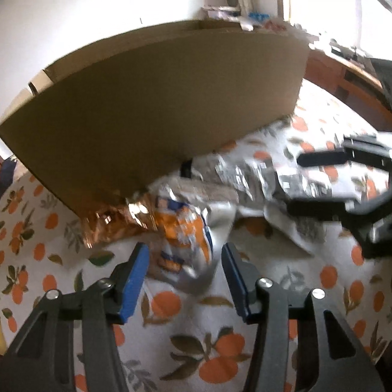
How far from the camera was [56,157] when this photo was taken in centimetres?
9.3

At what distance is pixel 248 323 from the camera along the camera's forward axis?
0.061 metres

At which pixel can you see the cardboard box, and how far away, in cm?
[157, 106], 11.4 cm

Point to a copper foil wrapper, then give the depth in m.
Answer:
[109, 223], 0.136 m

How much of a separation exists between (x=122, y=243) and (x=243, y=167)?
121mm

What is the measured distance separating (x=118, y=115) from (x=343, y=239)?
0.682 ft

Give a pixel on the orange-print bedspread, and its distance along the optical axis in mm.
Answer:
(217, 347), 95 mm

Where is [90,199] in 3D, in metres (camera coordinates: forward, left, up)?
(0.138, 0.088, -0.002)

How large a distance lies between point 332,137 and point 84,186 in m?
0.304

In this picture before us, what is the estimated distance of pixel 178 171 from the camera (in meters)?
0.179

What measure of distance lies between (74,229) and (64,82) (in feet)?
0.446

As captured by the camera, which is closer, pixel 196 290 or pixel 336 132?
pixel 196 290

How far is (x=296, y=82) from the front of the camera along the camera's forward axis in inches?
7.14

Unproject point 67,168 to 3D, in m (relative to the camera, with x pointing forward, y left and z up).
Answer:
(0.104, 0.088, 0.020)

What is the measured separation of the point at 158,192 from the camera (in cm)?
15.0

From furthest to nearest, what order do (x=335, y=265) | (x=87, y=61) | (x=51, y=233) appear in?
(x=87, y=61)
(x=51, y=233)
(x=335, y=265)

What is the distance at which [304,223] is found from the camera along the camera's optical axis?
12.7 cm

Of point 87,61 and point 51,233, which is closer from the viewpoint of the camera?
point 51,233

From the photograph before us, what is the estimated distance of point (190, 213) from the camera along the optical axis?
5.17 inches

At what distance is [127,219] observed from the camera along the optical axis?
139mm
